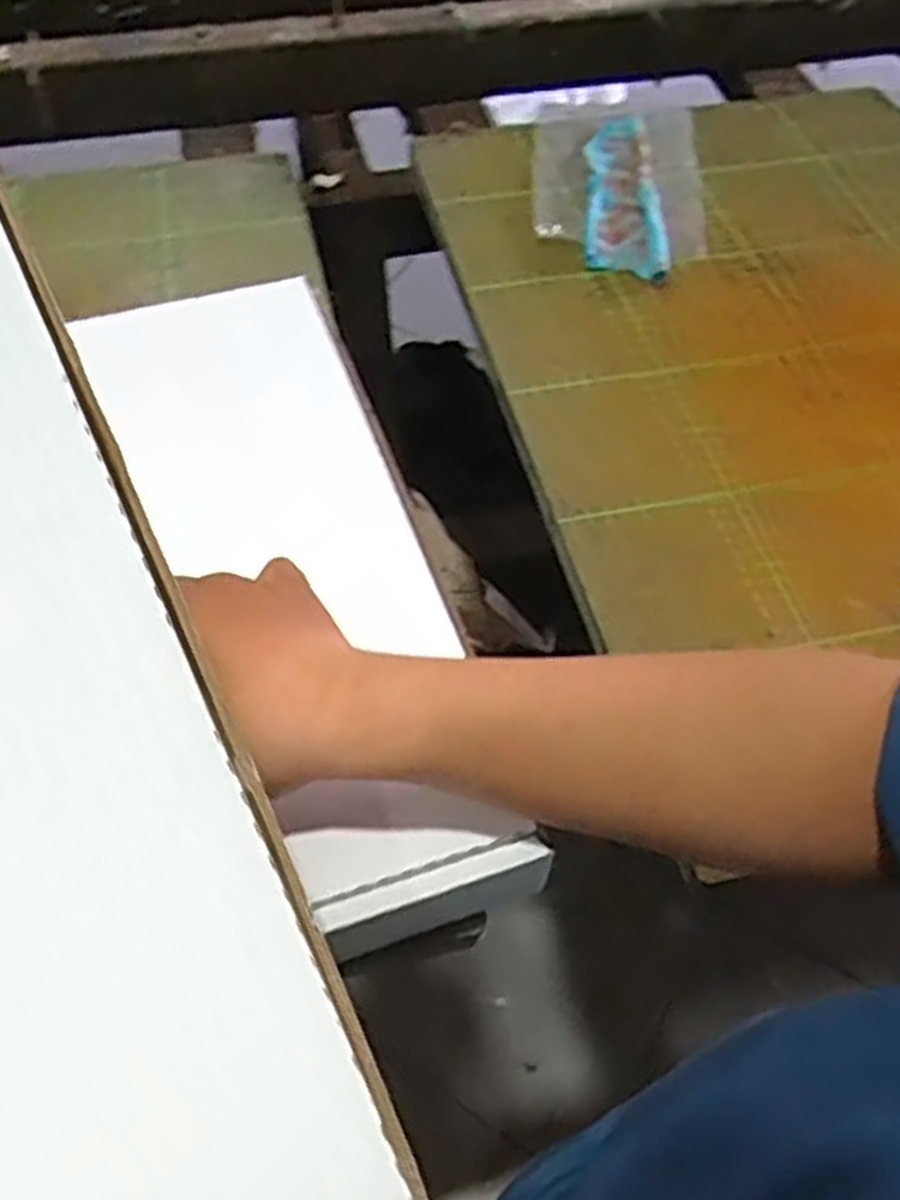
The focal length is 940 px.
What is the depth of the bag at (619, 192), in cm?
69.2
